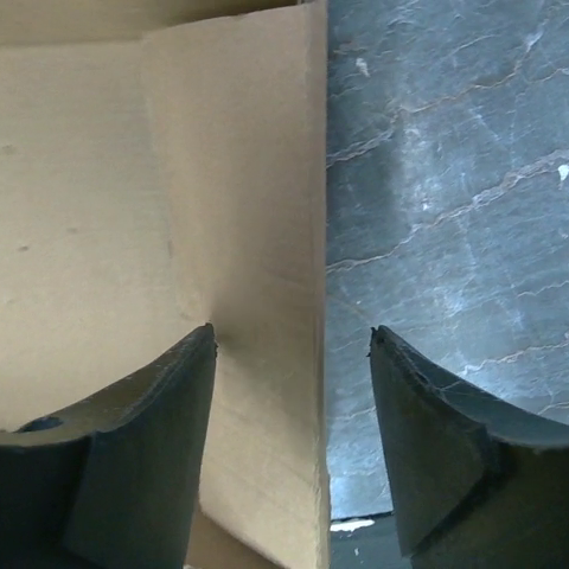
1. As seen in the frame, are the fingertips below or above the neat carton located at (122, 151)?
below
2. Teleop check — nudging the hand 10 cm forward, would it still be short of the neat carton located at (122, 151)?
nope
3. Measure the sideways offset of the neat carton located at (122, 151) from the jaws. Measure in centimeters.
6.0 cm to the left
